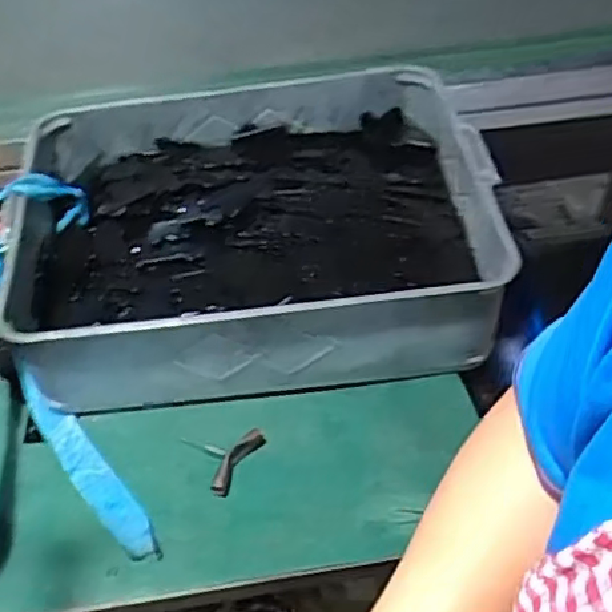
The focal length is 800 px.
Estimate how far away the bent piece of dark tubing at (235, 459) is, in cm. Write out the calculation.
Edges: (259, 430), (212, 492)
Physical span: about 7.6 cm
Span in pixels = sqrt((259 - 212)^2 + (492 - 430)^2) = 78 px
Depth = focal length * physical span / span in pixels = 800 * 7.6 / 78 = 77.9 cm
